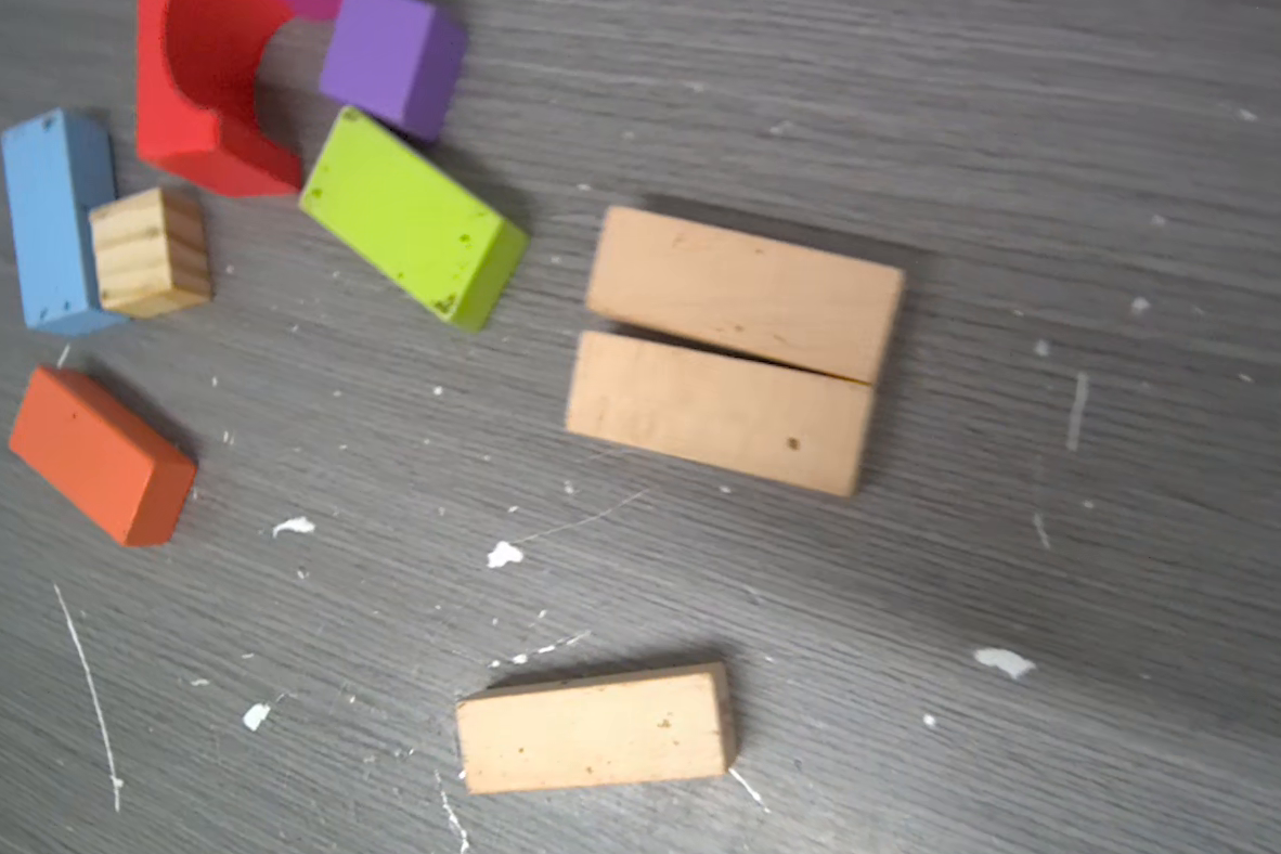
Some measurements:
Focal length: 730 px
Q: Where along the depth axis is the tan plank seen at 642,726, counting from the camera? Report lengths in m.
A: 0.185
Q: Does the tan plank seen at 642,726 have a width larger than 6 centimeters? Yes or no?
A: no
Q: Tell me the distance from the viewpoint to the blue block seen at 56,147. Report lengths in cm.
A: 23.1
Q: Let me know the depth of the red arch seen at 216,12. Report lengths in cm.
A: 20.8
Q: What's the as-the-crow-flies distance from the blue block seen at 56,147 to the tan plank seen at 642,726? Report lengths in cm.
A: 25.4
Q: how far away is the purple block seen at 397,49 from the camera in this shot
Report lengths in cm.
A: 19.5
